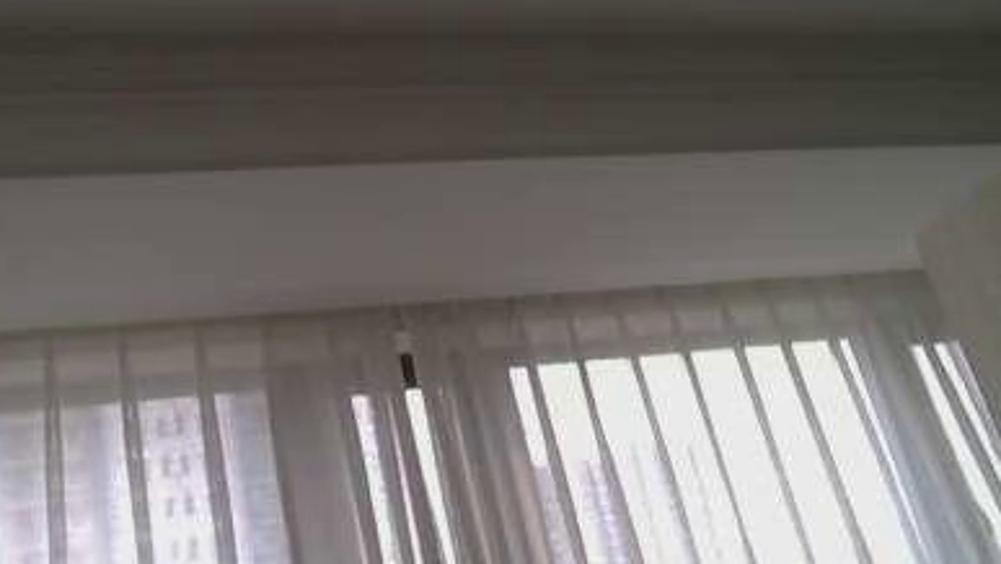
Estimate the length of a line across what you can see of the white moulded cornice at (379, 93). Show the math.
Actual size: about 25.9 cm
Opposite edges: (379, 37), (380, 161)
Apparent size = sqrt((380 - 379)^2 + (161 - 37)^2) = 124 px
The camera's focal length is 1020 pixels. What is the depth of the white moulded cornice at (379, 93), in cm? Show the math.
Depth = focal length * actual size / apparent size = 1020 * 25.9 / 124 = 213.0 cm
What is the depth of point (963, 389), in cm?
314.1
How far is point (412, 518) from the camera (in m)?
2.679
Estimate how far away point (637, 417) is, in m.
2.950
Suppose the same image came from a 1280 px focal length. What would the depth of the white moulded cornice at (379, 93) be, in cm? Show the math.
Depth = focal length * actual size / apparent size = 1280 * 25.9 / 124 = 267.4 cm
